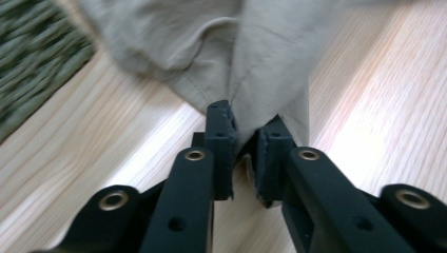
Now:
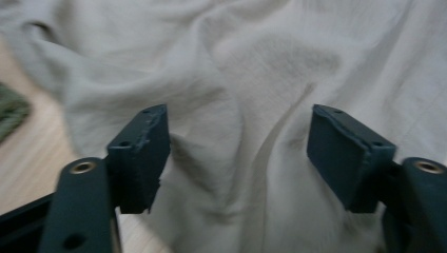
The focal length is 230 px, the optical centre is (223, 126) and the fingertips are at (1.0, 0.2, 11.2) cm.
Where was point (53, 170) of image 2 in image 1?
[116, 102]
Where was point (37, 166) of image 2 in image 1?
[103, 99]
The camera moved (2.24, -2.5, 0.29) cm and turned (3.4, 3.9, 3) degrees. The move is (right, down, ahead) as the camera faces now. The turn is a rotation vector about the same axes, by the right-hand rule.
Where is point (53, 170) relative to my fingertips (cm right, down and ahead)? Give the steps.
In image 1: (116, 102)
Lens distortion: small
Without the rotation = (116, 102) rotated by (-3.4, -3.9, -3) degrees = (96, 121)
Disparity in y = 121 - 170 = -49 px
Pixels from centre = 121 - 126 = -5 px
Depth = (focal length · move down - pixels from centre · move ahead) / disparity = (230 · (-2.5) - (-5) · 0.29) / (-49) = (-575 - (-1.45)) / (-49) = -573.55 / (-49) = 11.7 cm
Right of the camera ≈ -8.8 cm
Down from the camera ≈ 2.2 cm
Offset = (right, down, depth) - fingertips = (-8.8, 2.2, 11.7) - (1.0, 0.2, 11.2) = (-9.8, 2.0, 0.5) cm
Between the fingers? no
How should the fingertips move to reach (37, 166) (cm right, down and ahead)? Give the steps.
In image 1: (103, 99)
Lens distortion: small
Without the rotation = (103, 99) rotated by (-3.4, -3.9, -3) degrees = (82, 119)
Disparity in y = 119 - 166 = -47 px
Pixels from centre = 119 - 126 = -7 px
Depth = (focal length · move down - pixels from centre · move ahead) / disparity = (230 · (-2.5) - (-7) · 0.29) / (-47) = (-575 - (-2.03)) / (-47) = -572.97 / (-47) = 12.2 cm
Right of the camera = (x - centre x) · depth / focal length = (37 - 223) · 12.2 / 230 = -9.9 cm
Down from the camera = (y - centre y) · depth / focal length = (166 - 126) · 12.2 / 230 = 2.1 cm
Offset = (right, down, depth) - fingertips = (-9.9, 2.1, 12.2) - (1.0, 0.2, 11.2) = (-10.9, 1.9, 1.0) cm
Between the fingers? no
